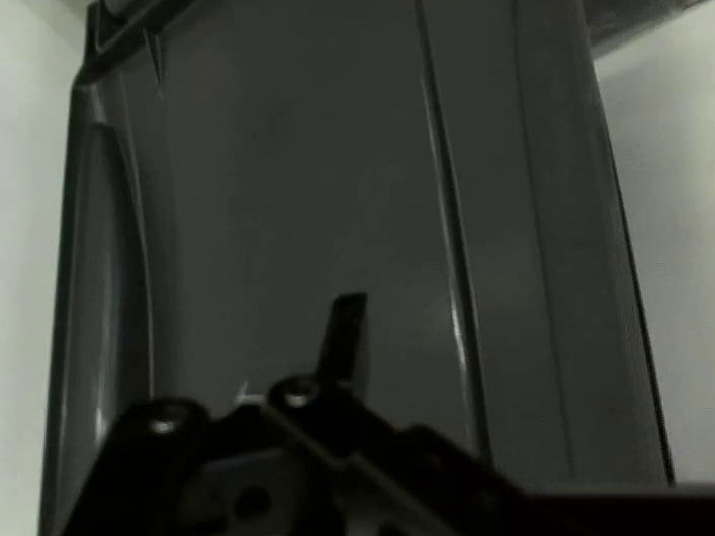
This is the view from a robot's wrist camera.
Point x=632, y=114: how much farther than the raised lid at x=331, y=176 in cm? 18.2 cm
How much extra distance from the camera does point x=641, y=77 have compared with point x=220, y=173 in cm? 12.0 cm
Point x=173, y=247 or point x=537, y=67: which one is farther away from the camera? point x=173, y=247
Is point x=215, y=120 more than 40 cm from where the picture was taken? yes
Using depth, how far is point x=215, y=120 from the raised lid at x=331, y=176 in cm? 13.7 cm
